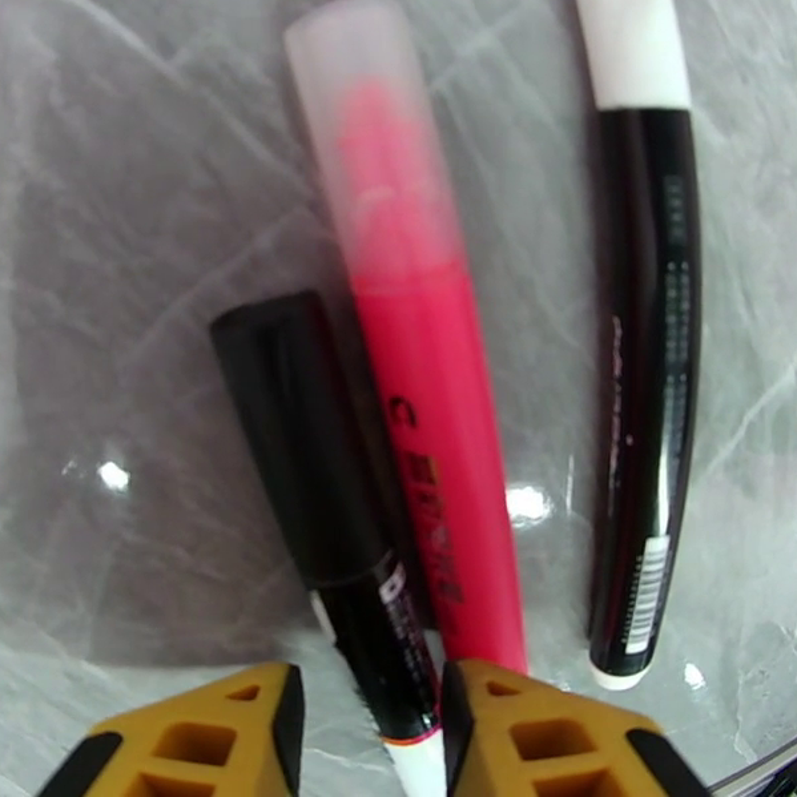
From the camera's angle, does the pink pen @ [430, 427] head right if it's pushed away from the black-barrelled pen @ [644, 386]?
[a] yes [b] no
[b]
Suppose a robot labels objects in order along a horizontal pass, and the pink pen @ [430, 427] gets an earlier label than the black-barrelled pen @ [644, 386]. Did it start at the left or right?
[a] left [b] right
[a]
